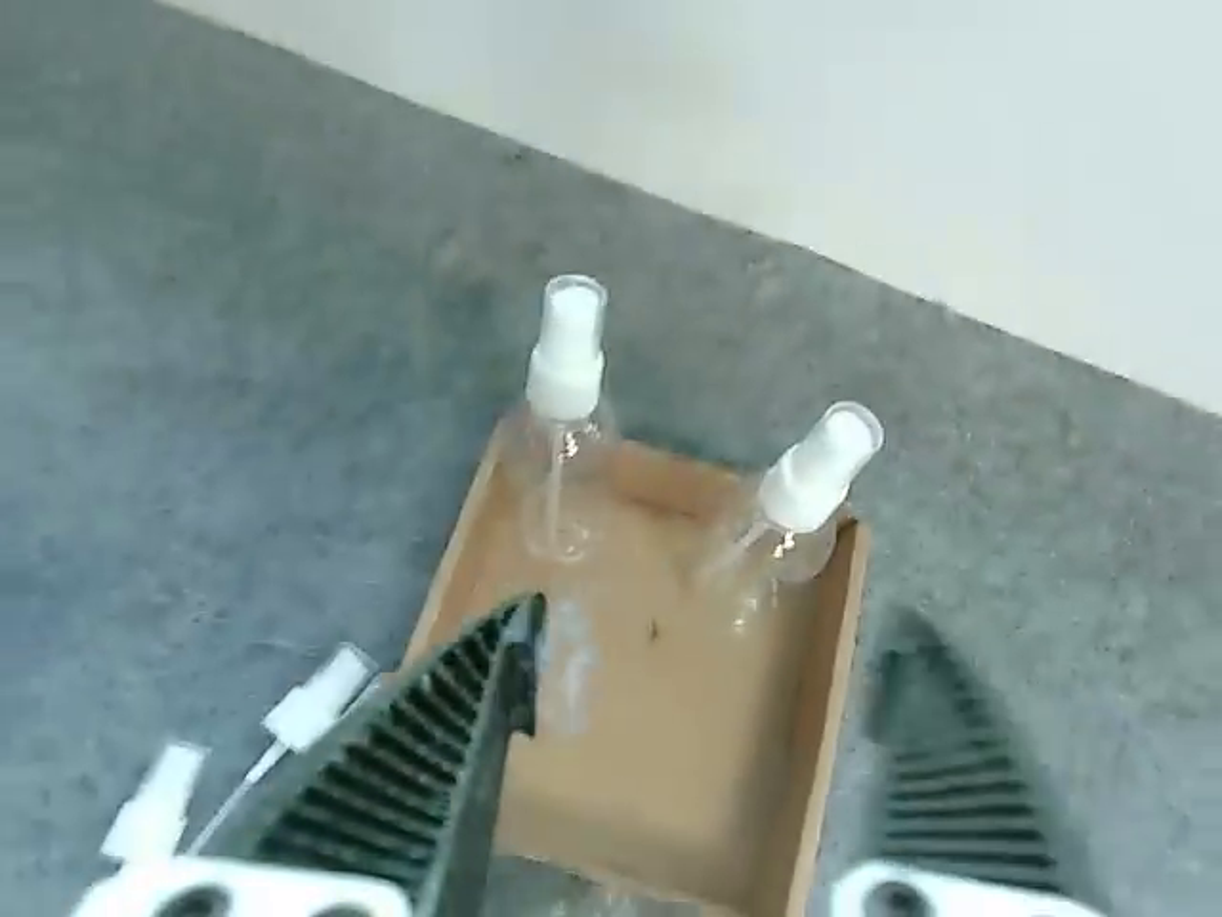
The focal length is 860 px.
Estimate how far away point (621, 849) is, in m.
0.317
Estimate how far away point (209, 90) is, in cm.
46.2
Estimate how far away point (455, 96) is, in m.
0.458
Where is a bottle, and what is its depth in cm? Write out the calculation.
Position in the image: (562, 438)
Opposite edges: (510, 418), (611, 418)
Span in the image = 611 - 510 = 101 px
Physical span ≈ 3.6 cm
Depth = focal length * physical span / span in the image = 860 * 3.6 / 101 = 30.7 cm
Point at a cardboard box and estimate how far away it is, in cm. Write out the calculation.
Position in the image: (690, 791)
Opposite edges: (578, 872), (699, 463)
Span in the image = sqrt((699 - 578)^2 + (872 - 463)^2) = 427 px
Physical span ≈ 15.6 cm
Depth = focal length * physical span / span in the image = 860 * 15.6 / 427 = 31.4 cm
